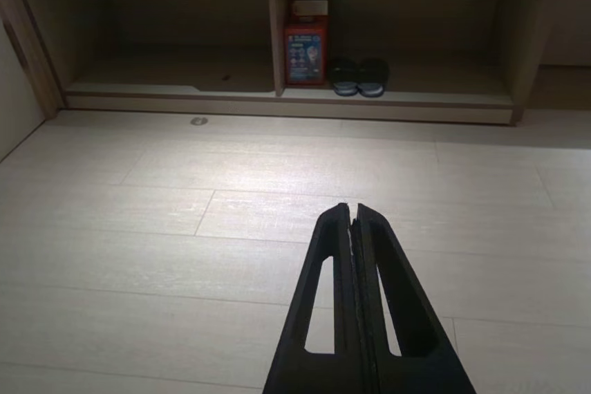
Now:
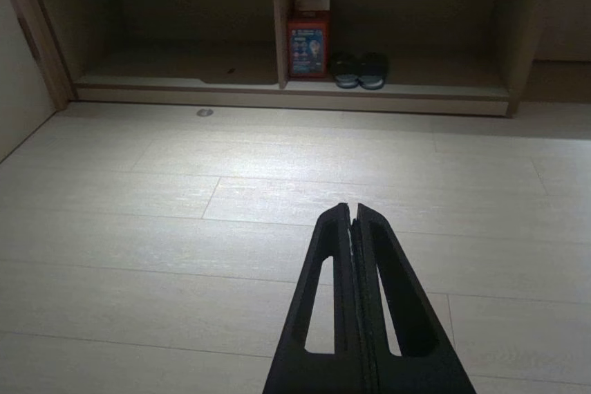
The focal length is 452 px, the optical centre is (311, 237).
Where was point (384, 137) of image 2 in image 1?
[385, 147]
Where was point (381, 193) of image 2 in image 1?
[382, 207]
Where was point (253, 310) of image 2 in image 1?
[248, 336]
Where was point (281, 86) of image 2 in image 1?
[278, 93]
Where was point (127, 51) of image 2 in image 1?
[119, 57]
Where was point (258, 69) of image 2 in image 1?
[254, 76]
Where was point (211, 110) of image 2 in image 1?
[205, 119]
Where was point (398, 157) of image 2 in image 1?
[399, 168]
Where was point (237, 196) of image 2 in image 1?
[232, 211]
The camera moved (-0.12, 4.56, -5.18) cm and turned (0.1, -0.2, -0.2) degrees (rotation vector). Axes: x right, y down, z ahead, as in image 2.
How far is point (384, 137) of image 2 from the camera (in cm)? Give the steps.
Match in image 1: (385, 147)
Lens distortion: small
With the camera's turn undone = (385, 147) rotated by (-0.1, 0.2, 0.2) degrees = (387, 148)
Parallax in y = 148 − 137 = 11 px
Pixels from centre = 148 − 237 = -89 px
Depth = (focal length × move down − pixels from centre × move ahead) ÷ parallax = (452 × 4.56 − (-89) × (-5.18)) ÷ 11 = (2061.12 − 461.02) ÷ 11 = 1600.1 ÷ 11 = 145.5 cm
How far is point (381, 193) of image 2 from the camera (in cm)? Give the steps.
Match in image 1: (382, 207)
Lens distortion: small
With the camera's turn undone = (382, 207) rotated by (-0.1, 0.2, 0.2) degrees = (384, 208)
Parallax in y = 208 − 193 = 15 px
Pixels from centre = 208 − 237 = -29 px
Depth = (focal length × move down − pixels from centre × move ahead) ÷ parallax = (452 × 4.56 − (-29) × (-5.18)) ÷ 15 = (2061.12 − 150.22) ÷ 15 = 1910.9 ÷ 15 = 127.4 cm
